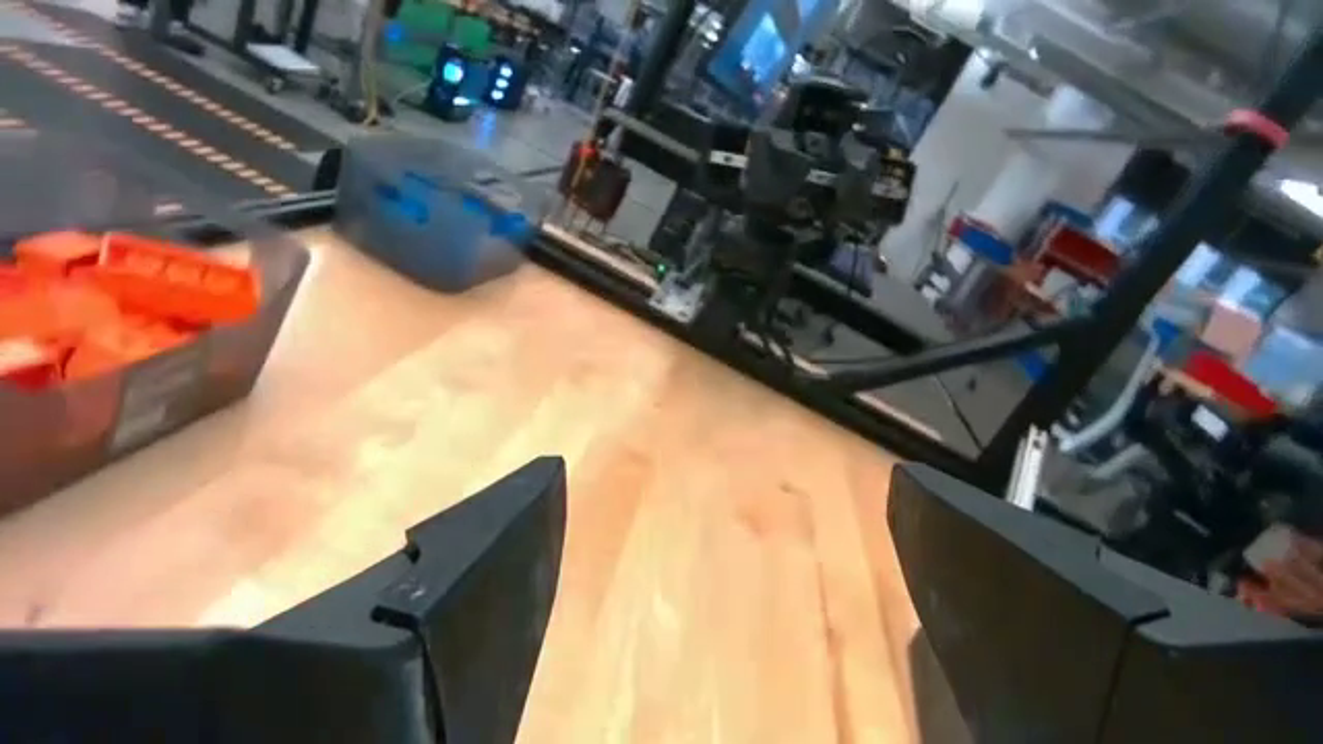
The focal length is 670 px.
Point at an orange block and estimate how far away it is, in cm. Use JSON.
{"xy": [168, 280], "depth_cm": 32.8}
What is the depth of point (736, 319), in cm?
76.1
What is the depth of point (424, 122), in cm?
452.2
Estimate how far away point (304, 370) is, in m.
0.41
